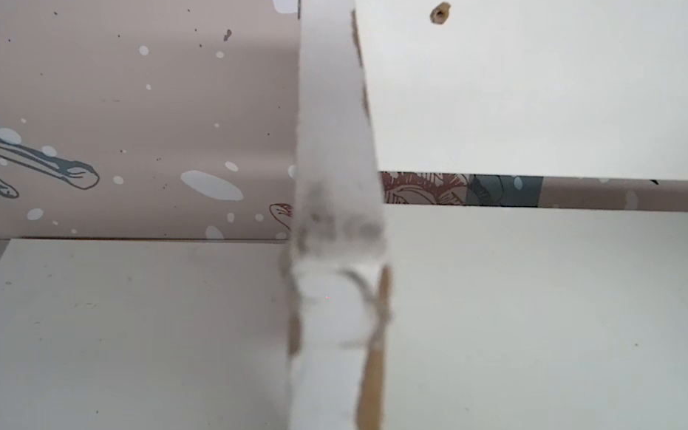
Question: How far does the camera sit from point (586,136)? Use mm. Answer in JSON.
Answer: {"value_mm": 174}

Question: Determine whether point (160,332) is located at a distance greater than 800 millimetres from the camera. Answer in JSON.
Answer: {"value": false}

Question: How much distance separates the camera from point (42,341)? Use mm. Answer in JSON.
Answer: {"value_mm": 433}

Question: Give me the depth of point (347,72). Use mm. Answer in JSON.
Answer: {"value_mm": 72}

